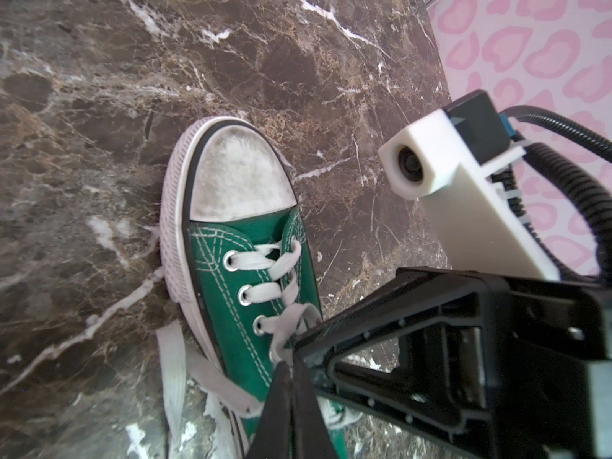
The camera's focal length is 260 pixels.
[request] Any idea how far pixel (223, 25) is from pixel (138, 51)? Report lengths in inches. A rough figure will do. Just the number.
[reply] 3
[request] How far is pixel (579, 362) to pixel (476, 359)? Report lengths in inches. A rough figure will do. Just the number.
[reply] 1
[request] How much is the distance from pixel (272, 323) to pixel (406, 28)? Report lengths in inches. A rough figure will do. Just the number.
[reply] 20
